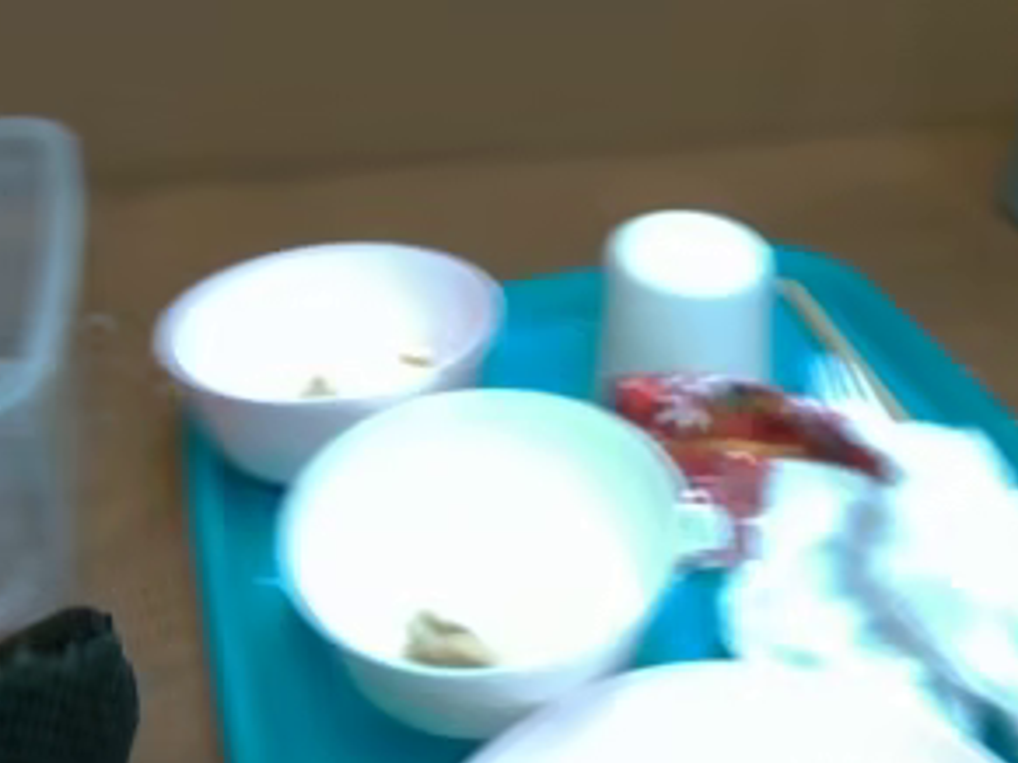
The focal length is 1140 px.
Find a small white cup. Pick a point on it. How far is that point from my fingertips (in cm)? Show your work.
Where the fingertips would meet: pixel (664, 672), depth: about 9.5 cm
Small white cup: pixel (683, 260), depth: about 41.6 cm
Ahead = object depth - fingertip depth = 41.6 - 9.5 = 32.1 cm
Right of the fingertips: about 0.4 cm
Down from the fingertips: about -3.7 cm
Straight-line distance = sqrt(ahead^2 + right^2 + down^2) = sqrt(32.1^2 + 0.4^2 + (-3.7)^2) = 32.3 cm
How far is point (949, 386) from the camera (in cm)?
48.2
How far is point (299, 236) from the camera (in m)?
0.572
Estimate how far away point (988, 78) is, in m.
0.754
